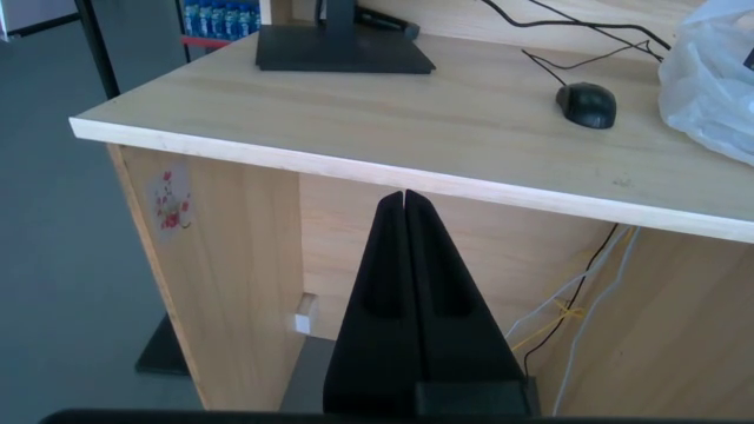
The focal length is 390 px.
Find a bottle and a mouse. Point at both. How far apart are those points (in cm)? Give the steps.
Bottle: pixel (207, 31), depth: about 160.8 cm
Mouse: pixel (584, 99), depth: about 40.5 cm
Difference in the image plane: about 113.9 cm
Depth difference = 160.8 - 40.5 = 120.3 cm
Total distance = sqrt(difference in the image plane^2 + depth difference^2) = sqrt(113.9^2 + 120.3^2) = 165.7 cm
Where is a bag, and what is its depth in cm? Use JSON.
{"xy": [705, 74], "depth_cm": 37.9}
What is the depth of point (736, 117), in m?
0.352
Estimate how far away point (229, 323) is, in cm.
61.8
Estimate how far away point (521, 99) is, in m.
0.453
